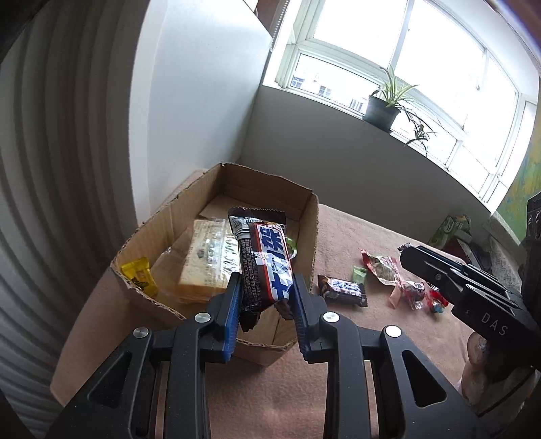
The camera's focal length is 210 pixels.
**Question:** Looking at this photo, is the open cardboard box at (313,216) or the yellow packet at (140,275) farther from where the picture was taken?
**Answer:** open cardboard box

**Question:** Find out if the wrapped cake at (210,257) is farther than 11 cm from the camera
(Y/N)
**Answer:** Y

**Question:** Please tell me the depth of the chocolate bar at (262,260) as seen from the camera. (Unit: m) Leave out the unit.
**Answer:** 0.113

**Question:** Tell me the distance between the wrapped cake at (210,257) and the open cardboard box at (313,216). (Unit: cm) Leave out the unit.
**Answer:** 15.6

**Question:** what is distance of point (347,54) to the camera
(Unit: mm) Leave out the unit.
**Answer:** 1019

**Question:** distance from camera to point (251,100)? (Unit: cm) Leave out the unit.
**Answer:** 65.7

